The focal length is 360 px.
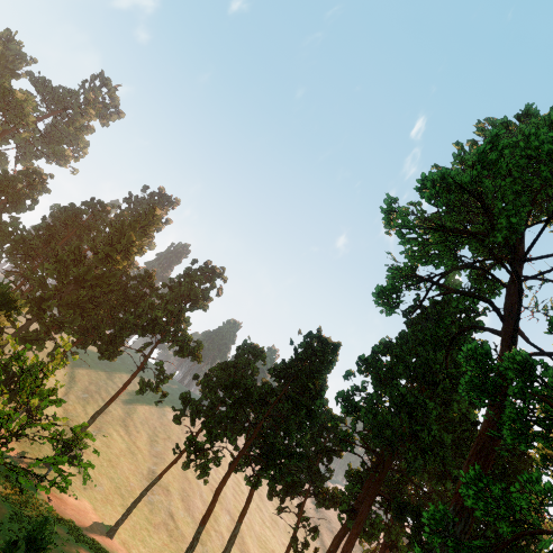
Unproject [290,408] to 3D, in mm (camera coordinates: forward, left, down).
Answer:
(28172, -1115, 10365)

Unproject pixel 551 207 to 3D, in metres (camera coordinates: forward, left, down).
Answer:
(25.64, -19.71, -4.93)

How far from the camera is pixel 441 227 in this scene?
2356cm

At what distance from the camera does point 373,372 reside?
3215 cm

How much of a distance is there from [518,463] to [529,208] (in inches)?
737

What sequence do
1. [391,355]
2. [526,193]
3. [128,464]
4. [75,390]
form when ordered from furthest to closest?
[75,390]
[128,464]
[391,355]
[526,193]

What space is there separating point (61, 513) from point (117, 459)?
74.8 feet

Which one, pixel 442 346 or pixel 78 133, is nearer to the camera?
pixel 442 346

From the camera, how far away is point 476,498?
12860 mm

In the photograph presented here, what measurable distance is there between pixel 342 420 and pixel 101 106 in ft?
244

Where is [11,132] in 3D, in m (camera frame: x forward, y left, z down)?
(64.95, 47.57, -25.92)

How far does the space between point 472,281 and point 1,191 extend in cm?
5971

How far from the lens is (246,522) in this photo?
62.8m

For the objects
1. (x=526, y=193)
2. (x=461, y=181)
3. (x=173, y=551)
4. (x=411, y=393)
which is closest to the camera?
(x=461, y=181)

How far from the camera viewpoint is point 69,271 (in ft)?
156

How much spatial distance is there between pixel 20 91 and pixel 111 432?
57932mm

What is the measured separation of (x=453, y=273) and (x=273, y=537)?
64.4 metres

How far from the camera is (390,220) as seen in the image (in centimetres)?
2541

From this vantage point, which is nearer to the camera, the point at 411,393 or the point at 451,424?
the point at 451,424

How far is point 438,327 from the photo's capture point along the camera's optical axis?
27518mm

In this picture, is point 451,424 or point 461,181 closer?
point 461,181

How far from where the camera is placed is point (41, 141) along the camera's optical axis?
234 feet

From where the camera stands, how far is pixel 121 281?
50681 mm
